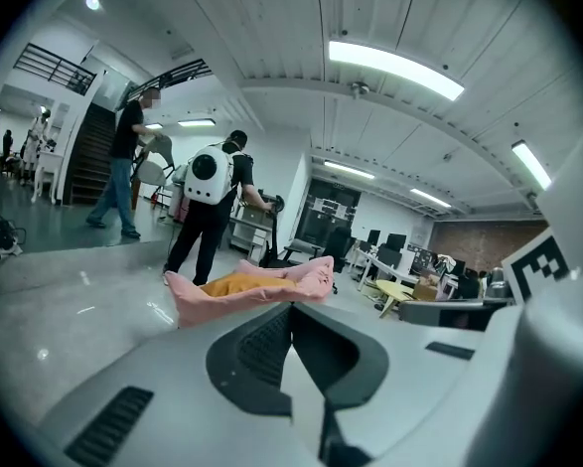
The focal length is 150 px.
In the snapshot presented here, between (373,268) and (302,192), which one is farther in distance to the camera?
(302,192)

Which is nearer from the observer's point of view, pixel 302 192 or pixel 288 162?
pixel 288 162

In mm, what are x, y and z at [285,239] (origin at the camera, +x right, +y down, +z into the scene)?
(-150, 166, 3816)

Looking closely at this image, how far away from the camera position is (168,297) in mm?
1101

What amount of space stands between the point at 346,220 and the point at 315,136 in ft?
8.877

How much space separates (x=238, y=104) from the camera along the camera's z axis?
225.4cm

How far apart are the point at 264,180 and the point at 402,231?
14.799 feet

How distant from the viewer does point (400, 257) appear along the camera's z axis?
1.817 meters

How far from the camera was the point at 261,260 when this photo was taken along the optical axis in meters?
1.595

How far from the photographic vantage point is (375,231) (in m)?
3.153

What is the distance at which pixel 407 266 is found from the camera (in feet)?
5.620

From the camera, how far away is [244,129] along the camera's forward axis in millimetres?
2884

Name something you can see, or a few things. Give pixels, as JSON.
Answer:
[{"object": "pillow", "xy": [243, 285]}]

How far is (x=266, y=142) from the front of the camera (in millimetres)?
2828

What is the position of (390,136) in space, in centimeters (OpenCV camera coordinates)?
(169.6, -163.0, 201.9)

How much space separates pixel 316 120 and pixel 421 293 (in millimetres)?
2939

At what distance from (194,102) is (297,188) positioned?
9.907 ft
